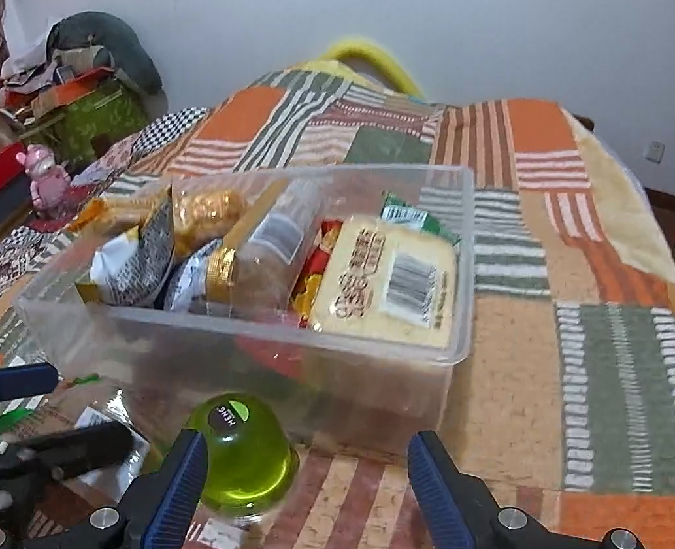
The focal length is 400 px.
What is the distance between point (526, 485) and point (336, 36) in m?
1.578

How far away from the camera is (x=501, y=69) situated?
1297mm

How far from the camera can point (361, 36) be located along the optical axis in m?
1.342

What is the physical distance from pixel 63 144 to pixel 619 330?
1.789 meters

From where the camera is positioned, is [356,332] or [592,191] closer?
[356,332]

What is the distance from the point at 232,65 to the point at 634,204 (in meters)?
1.553

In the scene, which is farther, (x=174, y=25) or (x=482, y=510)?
(x=174, y=25)

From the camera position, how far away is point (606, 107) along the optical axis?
1243 millimetres

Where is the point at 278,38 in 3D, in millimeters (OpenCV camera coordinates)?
(-207, -944, 1396)

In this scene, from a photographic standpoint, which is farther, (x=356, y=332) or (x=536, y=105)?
(x=536, y=105)

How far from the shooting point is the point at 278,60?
4.787 feet

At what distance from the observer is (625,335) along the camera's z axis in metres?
0.193

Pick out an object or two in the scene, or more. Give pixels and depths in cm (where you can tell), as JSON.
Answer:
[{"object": "green jelly cup", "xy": [246, 457], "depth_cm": 14.0}, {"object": "patchwork bedspread", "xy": [631, 379], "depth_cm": 17.1}, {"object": "clear plastic bin", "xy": [458, 222]}, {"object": "clear-wrapped snack packet", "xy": [98, 413]}]

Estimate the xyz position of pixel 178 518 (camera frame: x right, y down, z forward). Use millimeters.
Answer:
(-36, 55, 75)

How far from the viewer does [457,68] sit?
1.342 metres

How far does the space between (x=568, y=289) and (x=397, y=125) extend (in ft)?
1.487

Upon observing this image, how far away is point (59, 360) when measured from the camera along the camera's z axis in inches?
8.57

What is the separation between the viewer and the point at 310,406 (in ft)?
0.514
